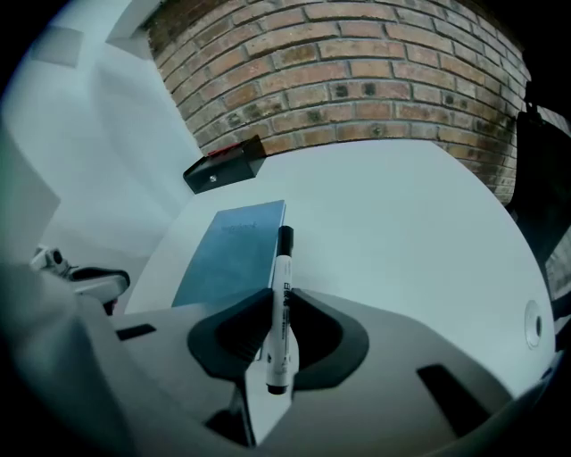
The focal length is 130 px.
d_depth(the spot at pixel [188, 167], the spot at pixel [378, 120]): 11.4 centimeters
additional distance the spot at pixel [166, 193] beyond the spot at pixel [250, 269]: 17.3 centimeters
range to the spot at pixel [188, 262]: 20.7 centimeters
